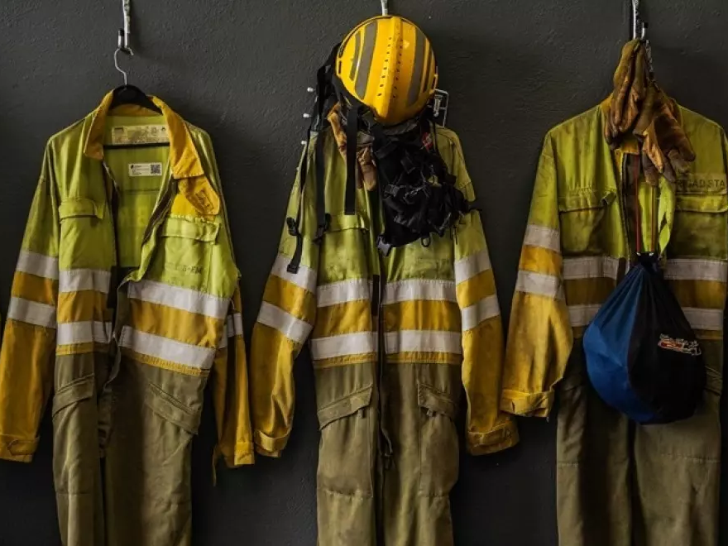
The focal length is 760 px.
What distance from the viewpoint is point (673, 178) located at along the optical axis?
2273mm

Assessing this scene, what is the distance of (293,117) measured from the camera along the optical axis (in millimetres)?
2394

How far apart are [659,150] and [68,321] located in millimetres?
1796

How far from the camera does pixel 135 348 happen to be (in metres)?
2.25

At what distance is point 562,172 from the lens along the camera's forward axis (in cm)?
238

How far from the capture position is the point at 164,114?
2.25 meters

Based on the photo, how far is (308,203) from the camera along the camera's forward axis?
2285 millimetres

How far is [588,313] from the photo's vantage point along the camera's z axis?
2.36 meters

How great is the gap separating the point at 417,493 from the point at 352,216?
0.85 metres

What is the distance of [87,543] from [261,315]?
0.79 m

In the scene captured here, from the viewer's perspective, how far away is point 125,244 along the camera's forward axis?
2296 mm

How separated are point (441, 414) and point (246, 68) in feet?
4.05

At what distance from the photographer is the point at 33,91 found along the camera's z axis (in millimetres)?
2370

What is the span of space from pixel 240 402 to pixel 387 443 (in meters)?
0.46

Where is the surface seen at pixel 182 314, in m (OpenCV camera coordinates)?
(-0.53, 0.12, 2.23)

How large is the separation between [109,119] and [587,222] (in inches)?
59.0

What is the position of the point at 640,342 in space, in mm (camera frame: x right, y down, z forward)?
(790, 197, 2147)

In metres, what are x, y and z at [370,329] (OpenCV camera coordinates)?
(0.02, 0.17, 2.27)
